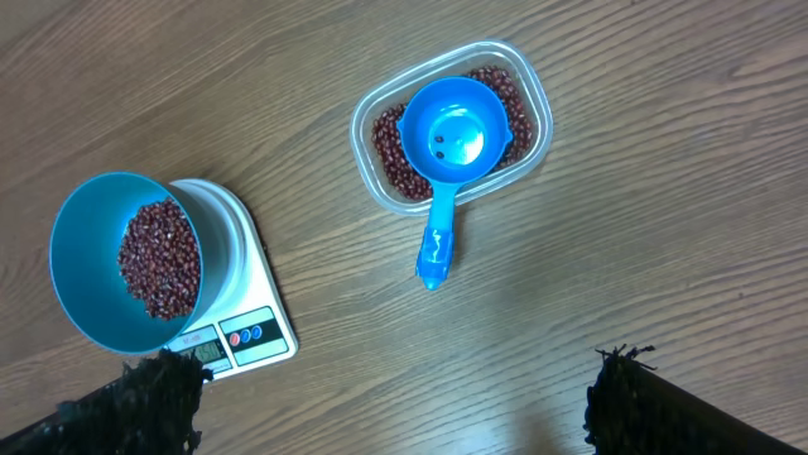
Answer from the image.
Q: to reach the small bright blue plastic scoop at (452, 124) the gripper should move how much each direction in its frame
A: right by 4.5 centimetres, up by 0.0 centimetres, forward by 30.4 centimetres
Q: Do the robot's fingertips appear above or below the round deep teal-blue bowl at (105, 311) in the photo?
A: below
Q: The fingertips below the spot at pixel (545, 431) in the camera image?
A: no
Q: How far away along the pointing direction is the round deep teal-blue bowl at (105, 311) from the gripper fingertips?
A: 26.1 centimetres
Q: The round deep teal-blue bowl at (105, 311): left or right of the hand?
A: left
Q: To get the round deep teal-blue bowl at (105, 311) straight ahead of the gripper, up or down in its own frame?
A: down
